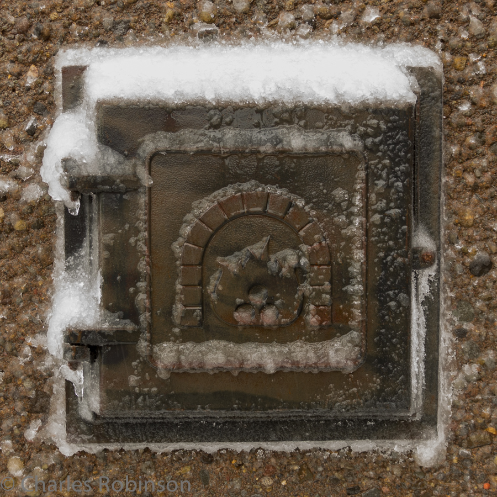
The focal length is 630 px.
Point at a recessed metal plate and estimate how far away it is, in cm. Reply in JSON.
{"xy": [262, 274], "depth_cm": 40.6}
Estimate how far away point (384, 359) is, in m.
0.420
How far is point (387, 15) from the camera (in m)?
0.447
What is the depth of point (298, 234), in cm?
41.0
